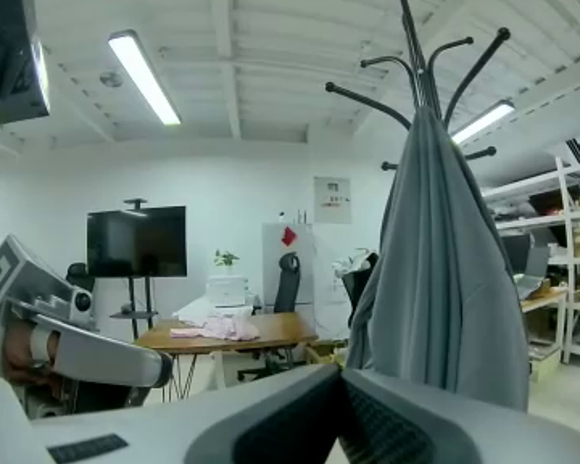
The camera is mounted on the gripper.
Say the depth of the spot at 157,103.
1.94 m
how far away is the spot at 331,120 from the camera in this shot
2.97 m
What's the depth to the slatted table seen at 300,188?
I can't find the slatted table in this picture.
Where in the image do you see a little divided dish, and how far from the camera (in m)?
I don't see any little divided dish in this image.
